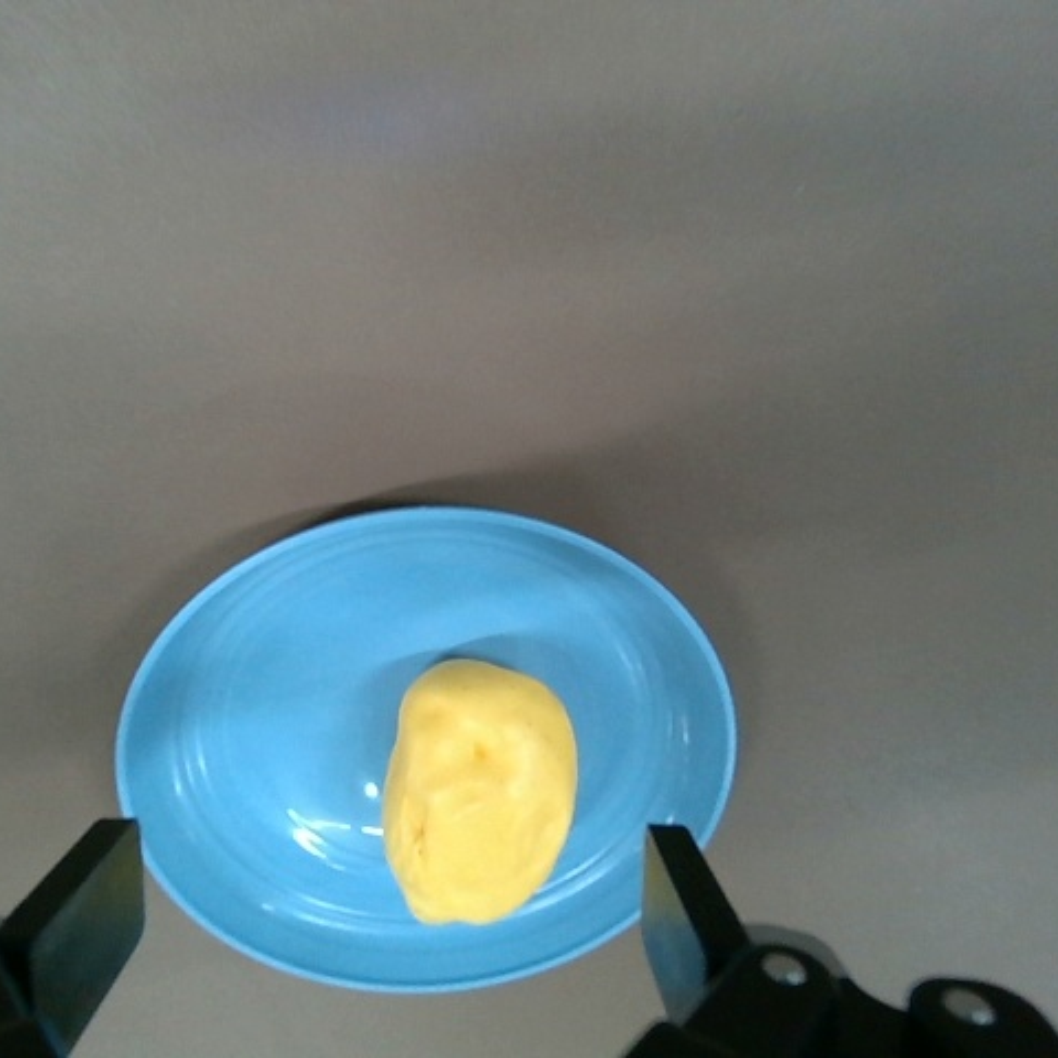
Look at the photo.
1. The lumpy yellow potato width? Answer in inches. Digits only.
2.3
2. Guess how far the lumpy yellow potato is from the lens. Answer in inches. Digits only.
9.8
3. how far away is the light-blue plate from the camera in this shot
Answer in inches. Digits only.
11.1
